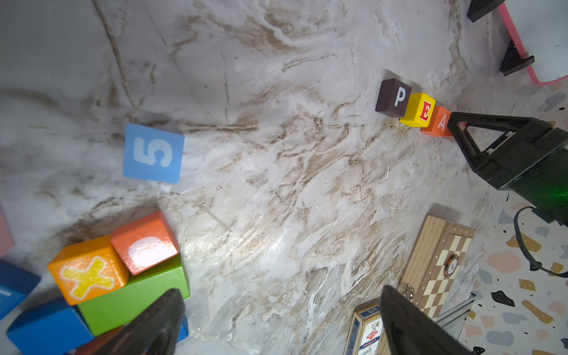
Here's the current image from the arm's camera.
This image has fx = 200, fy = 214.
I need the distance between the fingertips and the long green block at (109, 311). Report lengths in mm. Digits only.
120
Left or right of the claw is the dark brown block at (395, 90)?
right
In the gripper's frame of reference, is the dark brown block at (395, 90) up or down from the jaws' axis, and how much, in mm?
up 77
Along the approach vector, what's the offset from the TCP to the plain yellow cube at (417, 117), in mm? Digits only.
165
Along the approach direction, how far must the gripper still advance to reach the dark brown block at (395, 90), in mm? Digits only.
156
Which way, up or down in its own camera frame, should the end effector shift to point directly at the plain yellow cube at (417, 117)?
up
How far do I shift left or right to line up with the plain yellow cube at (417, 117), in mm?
right 151
